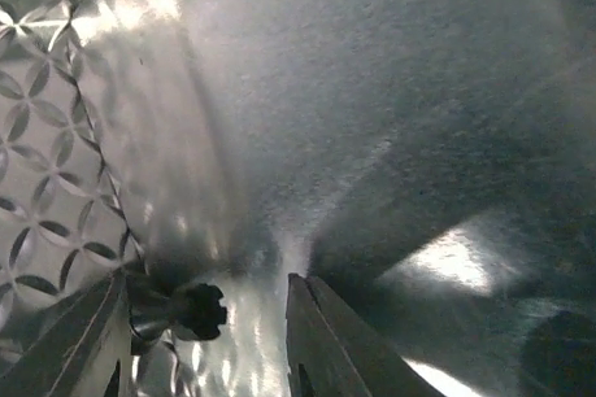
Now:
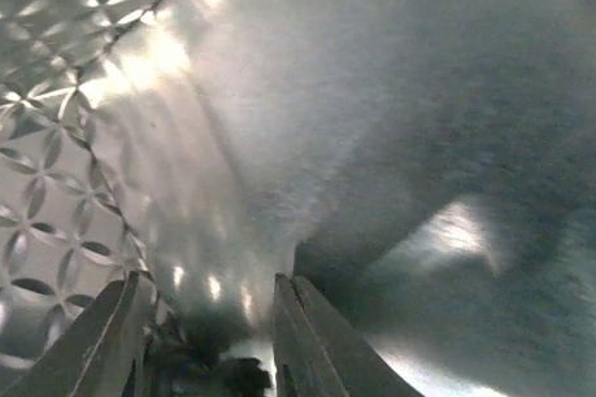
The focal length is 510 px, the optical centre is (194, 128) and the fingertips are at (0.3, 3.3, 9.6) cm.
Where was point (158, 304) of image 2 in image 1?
[127, 241]
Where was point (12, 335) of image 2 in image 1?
out of view
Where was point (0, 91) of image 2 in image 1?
out of view
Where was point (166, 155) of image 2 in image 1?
[151, 102]
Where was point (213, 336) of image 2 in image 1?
[177, 270]
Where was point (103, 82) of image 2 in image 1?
[95, 20]
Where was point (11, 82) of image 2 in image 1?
[5, 2]
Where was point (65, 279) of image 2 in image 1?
[39, 204]
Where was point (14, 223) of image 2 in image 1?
out of view
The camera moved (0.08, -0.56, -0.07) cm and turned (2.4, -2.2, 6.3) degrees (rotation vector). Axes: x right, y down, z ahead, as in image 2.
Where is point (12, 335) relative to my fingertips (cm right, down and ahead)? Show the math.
Same point in image 1: out of view, so can't triangulate
Depth by eye: about 9.4 cm
Right of the camera = (x - centre x) * depth / focal length = (12 - 194) * 9.4 / 510 = -3.4 cm
Down from the camera = (y - centre y) * depth / focal length = (335 - 128) * 9.4 / 510 = 3.8 cm
Offset = (right, down, depth) - fingertips = (-3.4, 3.8, 9.4) - (0.3, 3.3, 9.6) = (-3.7, 0.5, -0.2) cm
Would the fingertips close on that exact spot? maybe
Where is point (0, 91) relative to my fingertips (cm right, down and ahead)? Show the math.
Same point in image 1: out of view, so can't triangulate
Depth by eye: about 9.8 cm
Right of the camera = (x - centre x) * depth / focal length = (0 - 194) * 9.8 / 510 = -3.7 cm
Down from the camera = (y - centre y) * depth / focal length = (91 - 128) * 9.8 / 510 = -0.7 cm
Offset = (right, down, depth) - fingertips = (-3.7, -0.7, 9.8) - (0.3, 3.3, 9.6) = (-4.0, -4.0, 0.2) cm
Would the fingertips close on that exact spot? no
